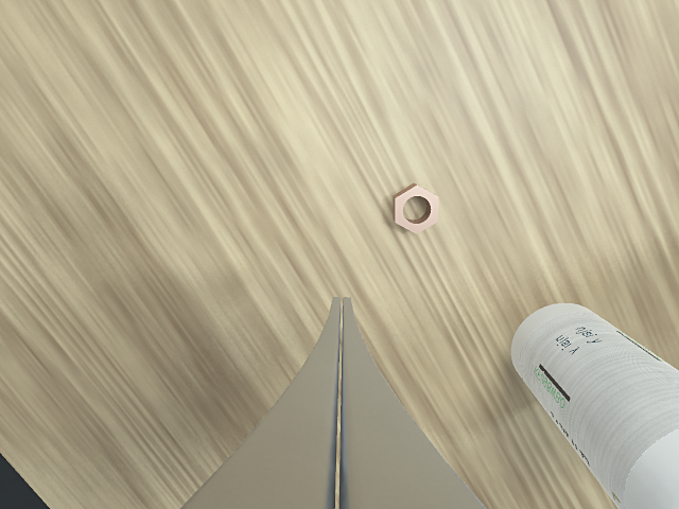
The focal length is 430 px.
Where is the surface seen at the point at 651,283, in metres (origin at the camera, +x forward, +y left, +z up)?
(0.278, -0.204, -0.019)

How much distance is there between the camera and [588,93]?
250mm

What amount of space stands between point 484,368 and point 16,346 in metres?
0.325

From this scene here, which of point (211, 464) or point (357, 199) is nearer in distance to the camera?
point (357, 199)

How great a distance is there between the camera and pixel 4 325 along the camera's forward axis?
11.54 inches

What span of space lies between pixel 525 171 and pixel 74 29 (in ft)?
0.911

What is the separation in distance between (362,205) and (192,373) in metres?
0.168

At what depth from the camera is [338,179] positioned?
265 mm

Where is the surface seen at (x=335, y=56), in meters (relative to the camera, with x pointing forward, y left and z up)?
(0.247, 0.002, 0.114)

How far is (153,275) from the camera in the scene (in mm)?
282

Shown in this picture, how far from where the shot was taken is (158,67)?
0.250 metres

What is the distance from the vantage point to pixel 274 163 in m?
0.263

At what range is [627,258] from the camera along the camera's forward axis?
0.900ft

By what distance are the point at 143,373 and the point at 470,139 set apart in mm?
269

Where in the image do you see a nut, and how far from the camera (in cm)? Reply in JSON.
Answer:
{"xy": [424, 218], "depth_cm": 26.0}

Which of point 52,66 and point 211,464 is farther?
point 211,464

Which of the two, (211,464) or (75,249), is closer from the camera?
(75,249)

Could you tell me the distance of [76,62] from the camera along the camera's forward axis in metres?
0.250

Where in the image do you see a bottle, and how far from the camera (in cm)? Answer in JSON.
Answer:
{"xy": [606, 401], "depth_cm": 19.6}
